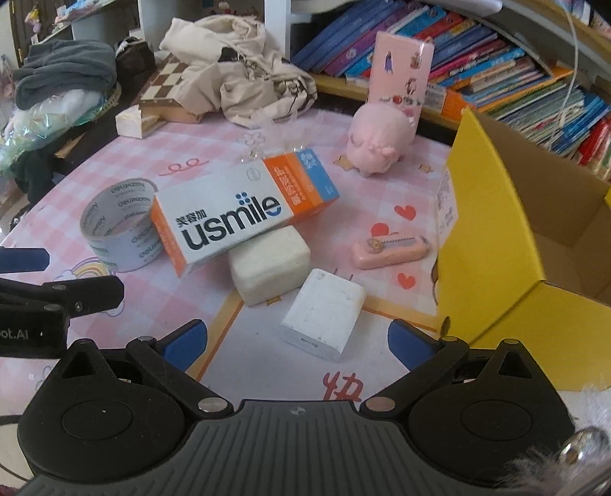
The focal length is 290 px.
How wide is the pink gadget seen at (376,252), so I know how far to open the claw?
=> Close to 2.6 cm.
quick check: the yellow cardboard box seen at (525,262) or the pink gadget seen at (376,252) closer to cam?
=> The nearer one is the yellow cardboard box.
